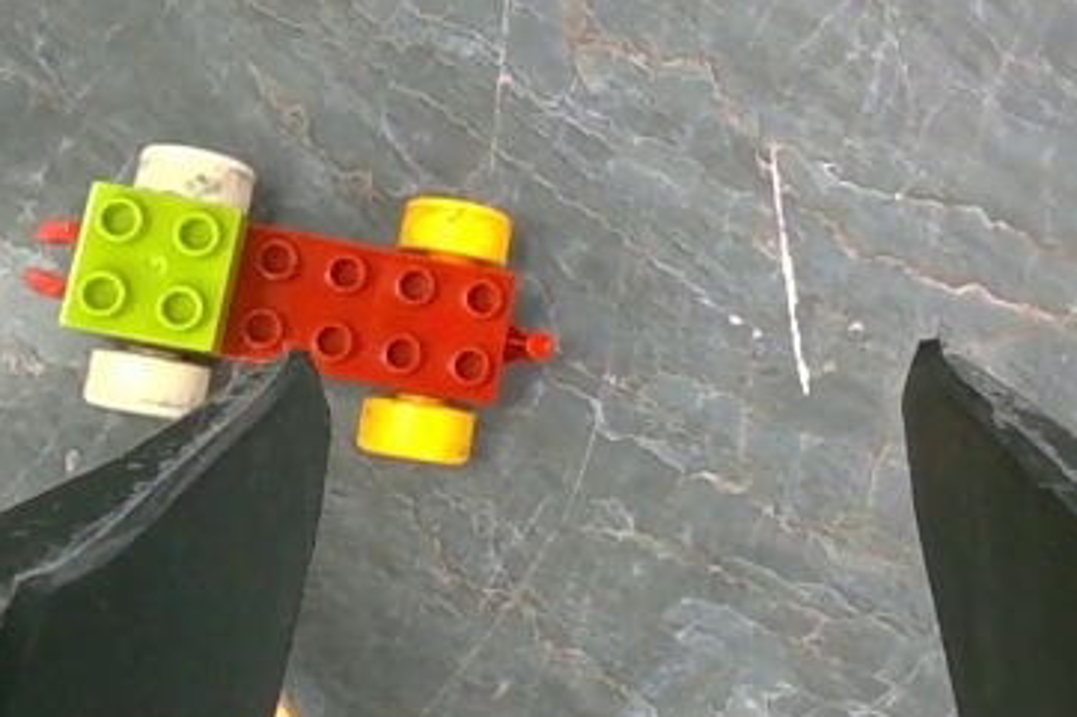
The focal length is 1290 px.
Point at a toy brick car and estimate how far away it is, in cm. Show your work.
Position in the image: (200, 284)
Edge pixels: (69, 265), (556, 346)
Apparent size = √((556 - 69)² + (346 - 265)²) = 494 px
True size ≈ 10.9 cm
Distance from the camera = focal length · true size / apparent size = 1290 · 10.9 / 494 = 28.5 cm
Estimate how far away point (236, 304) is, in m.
0.29
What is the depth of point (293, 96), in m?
0.33
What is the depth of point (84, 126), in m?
0.32
